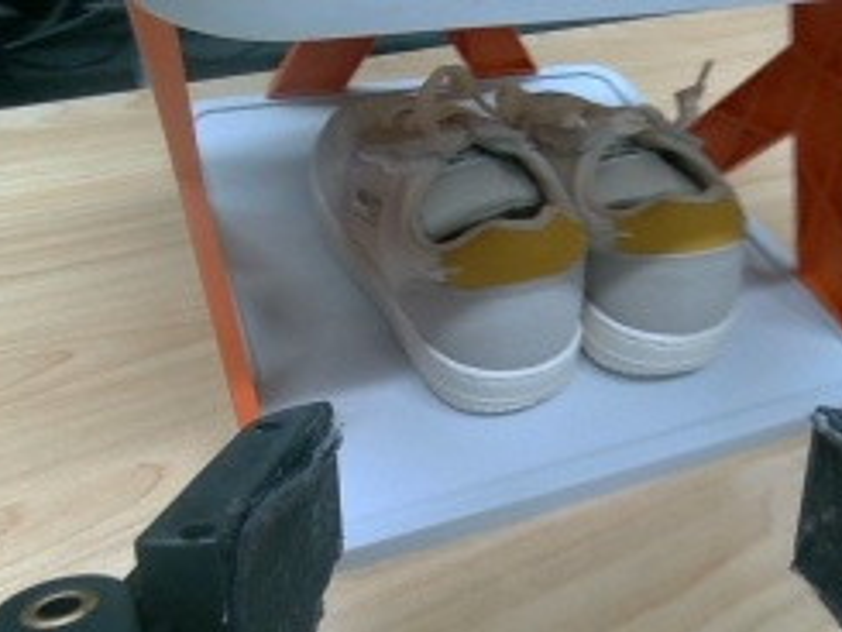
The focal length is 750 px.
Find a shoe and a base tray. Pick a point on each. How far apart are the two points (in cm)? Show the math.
Shoe: at (455, 231), depth ~ 23.5 cm
Base tray: at (451, 472), depth ~ 24.6 cm
Offset across the image ~ 7.7 cm
Depth offset = 24.6 - 23.5 = 1.1 cm
Total distance = sqrt(offset across the image**2 + depth offset**2) = sqrt(7.7**2 + 1.1**2) = 7.8 cm
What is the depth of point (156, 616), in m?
0.065
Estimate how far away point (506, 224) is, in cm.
22.3
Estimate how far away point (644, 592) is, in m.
0.234
